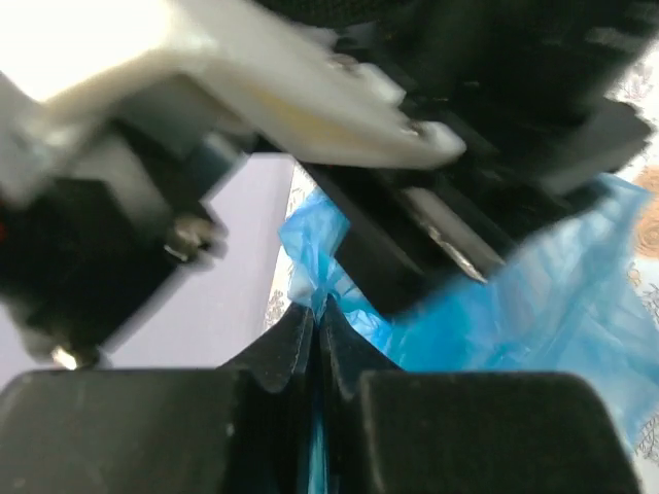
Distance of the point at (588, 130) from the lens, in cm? 9.2 cm
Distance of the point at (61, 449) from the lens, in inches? 1.2 in
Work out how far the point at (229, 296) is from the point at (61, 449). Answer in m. 0.609 m
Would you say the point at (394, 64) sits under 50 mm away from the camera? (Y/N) N
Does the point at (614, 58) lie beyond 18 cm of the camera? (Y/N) N
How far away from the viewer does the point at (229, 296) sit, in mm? 624 mm
